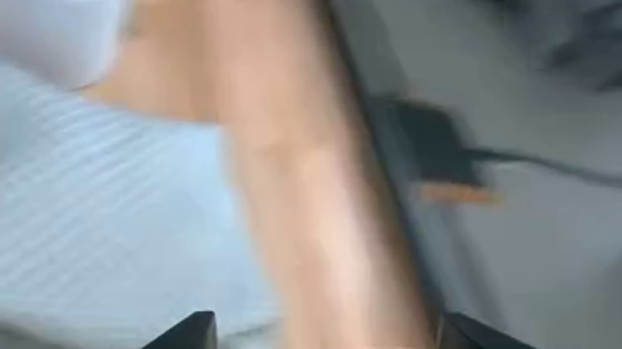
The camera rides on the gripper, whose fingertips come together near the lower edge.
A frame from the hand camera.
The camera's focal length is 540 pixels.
The pale grey cloth @ (15,166) lies roughly 18 centimetres from the fingertips.
